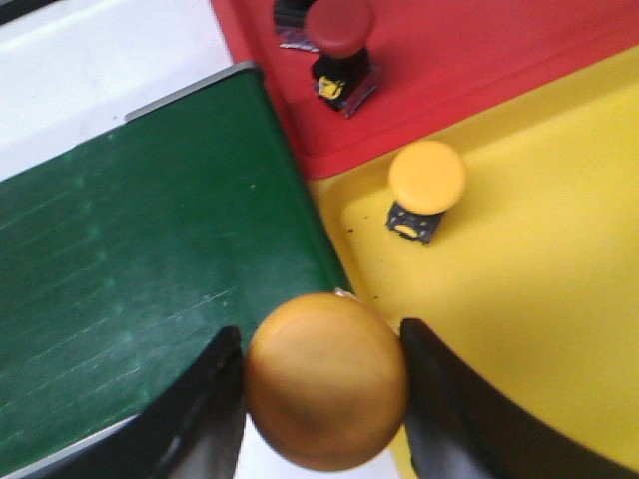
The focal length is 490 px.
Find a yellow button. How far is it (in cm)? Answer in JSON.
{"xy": [426, 175], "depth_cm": 24.6}
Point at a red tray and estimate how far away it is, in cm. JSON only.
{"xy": [453, 59], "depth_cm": 34.3}
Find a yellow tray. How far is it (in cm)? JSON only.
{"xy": [524, 281], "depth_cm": 30.0}
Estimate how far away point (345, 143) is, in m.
0.334
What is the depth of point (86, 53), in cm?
38.0
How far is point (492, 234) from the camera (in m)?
0.310
